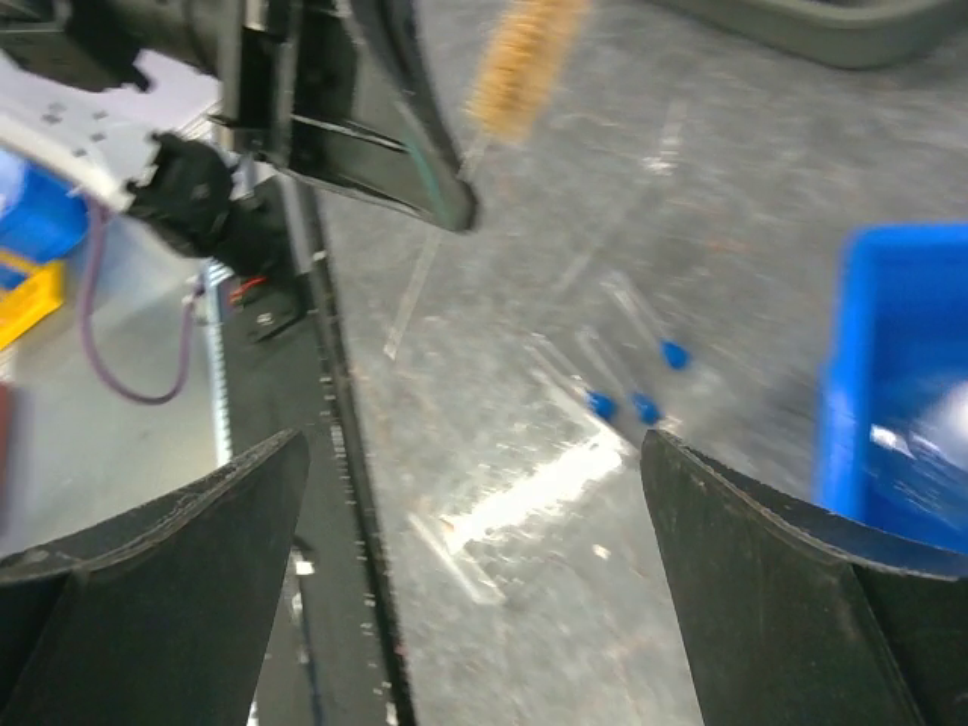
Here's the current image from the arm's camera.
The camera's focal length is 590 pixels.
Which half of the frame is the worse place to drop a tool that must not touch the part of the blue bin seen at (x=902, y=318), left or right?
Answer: Right.
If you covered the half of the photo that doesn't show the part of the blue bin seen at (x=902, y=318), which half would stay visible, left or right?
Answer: Right.
